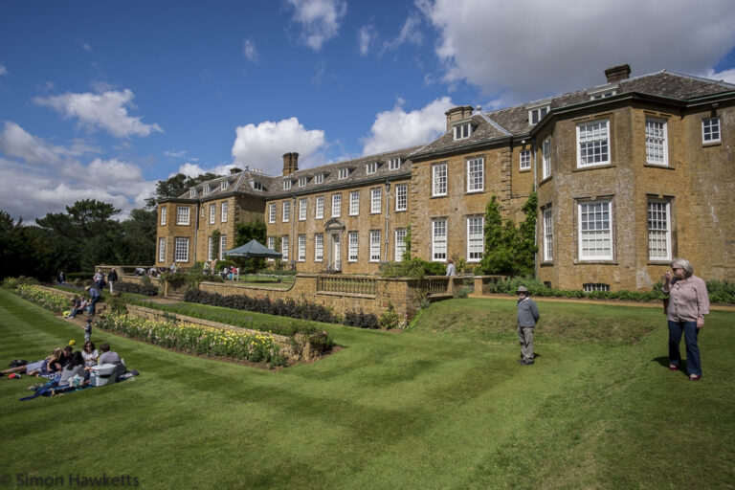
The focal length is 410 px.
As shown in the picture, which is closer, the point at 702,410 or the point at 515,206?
the point at 702,410

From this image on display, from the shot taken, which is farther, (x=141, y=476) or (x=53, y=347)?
(x=53, y=347)

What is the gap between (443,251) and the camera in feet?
80.8

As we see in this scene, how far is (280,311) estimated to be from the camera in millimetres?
17562

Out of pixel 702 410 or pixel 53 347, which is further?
pixel 53 347

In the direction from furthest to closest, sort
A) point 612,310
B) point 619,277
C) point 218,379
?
point 619,277 > point 612,310 > point 218,379

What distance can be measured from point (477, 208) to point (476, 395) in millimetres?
17386

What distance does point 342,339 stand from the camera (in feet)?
40.7

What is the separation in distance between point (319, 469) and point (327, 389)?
3.08 meters

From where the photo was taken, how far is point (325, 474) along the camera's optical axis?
4.91 metres

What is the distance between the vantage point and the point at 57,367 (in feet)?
31.6

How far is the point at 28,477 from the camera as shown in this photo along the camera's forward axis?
5008mm

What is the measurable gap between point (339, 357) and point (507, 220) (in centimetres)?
1488

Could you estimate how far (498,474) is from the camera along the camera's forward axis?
4762mm

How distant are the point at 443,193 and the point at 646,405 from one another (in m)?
20.1

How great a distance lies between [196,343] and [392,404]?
23.6 feet

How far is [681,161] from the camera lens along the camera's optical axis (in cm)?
1717

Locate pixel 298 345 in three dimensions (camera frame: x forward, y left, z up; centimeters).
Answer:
(1040, 177, -257)

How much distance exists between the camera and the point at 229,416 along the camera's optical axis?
6750 millimetres

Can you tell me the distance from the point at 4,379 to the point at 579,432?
12.0m

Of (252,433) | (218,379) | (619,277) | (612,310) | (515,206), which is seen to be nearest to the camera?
(252,433)

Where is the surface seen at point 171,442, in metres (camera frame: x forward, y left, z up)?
(5.84, 2.80, -2.82)

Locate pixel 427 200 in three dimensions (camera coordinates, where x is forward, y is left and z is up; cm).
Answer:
(2566, -376, 279)
